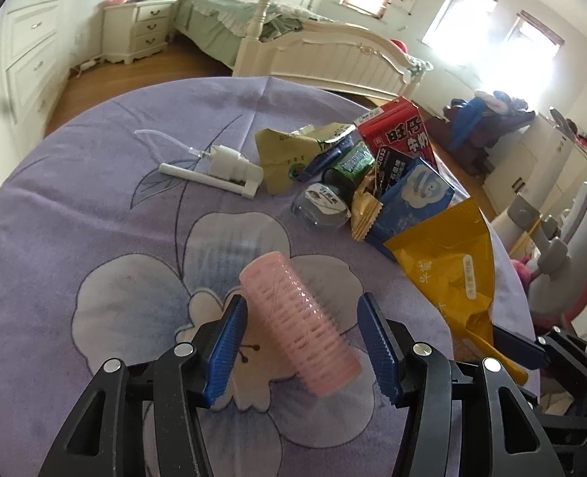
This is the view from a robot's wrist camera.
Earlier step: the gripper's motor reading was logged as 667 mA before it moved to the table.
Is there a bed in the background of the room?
Yes, there is.
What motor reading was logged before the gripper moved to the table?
667 mA
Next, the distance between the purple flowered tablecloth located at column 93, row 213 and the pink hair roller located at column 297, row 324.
Around 14.0 centimetres.
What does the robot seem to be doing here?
It seems to be about to pick up the pink cylinder from the table.
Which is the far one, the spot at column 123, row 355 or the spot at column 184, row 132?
The spot at column 184, row 132.
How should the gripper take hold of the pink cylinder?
Gently, across its middle.
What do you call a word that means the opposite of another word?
An antonym
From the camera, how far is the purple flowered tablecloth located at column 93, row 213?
Around 12.3 centimetres.
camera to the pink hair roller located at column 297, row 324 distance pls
Around 10.8 centimetres.
